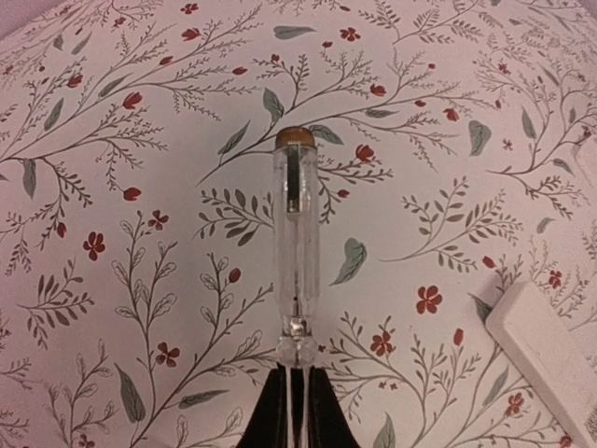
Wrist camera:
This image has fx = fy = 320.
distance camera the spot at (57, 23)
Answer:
23.2 cm
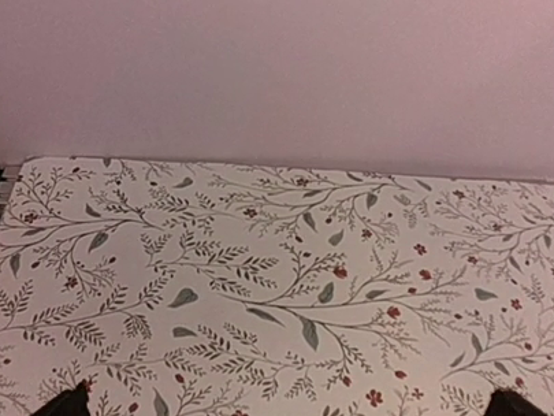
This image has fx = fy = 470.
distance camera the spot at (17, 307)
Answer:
40.7 cm
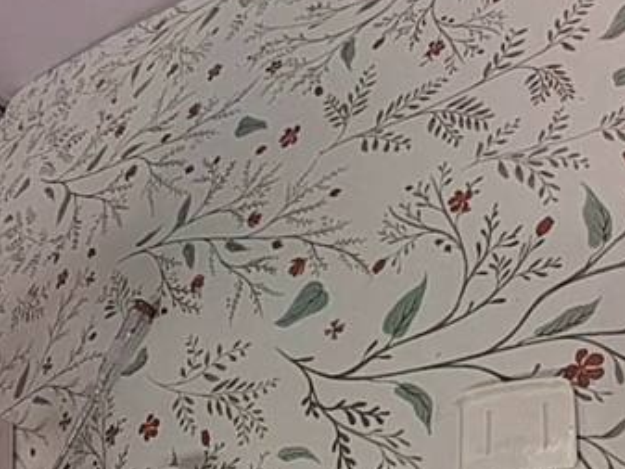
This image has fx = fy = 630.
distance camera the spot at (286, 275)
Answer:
34.5 cm
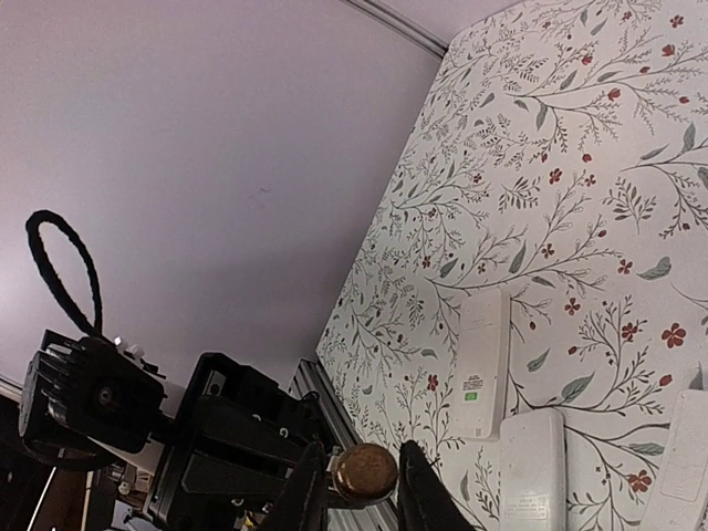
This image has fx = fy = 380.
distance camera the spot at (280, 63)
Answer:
63.4 cm
